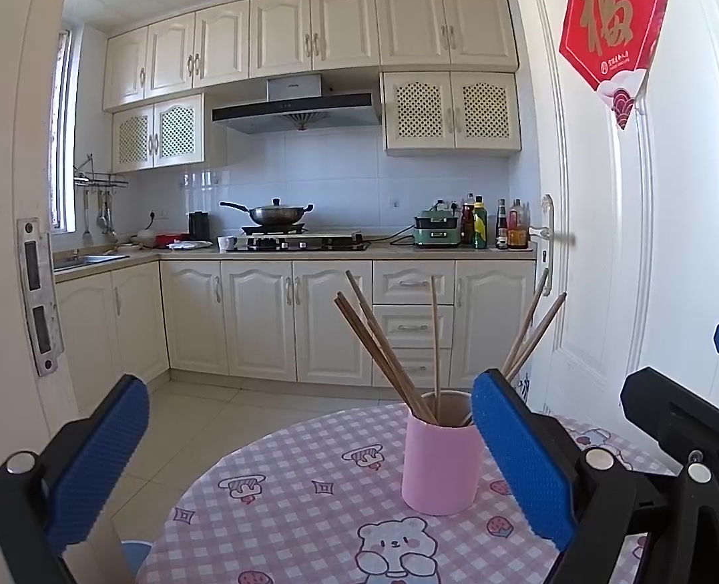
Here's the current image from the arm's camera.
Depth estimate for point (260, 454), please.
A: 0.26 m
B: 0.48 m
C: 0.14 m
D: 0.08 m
B
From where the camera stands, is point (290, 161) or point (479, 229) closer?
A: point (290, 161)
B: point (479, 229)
B
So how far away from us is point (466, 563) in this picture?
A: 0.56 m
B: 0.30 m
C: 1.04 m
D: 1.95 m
B
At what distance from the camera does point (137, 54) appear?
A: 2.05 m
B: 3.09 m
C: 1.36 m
A
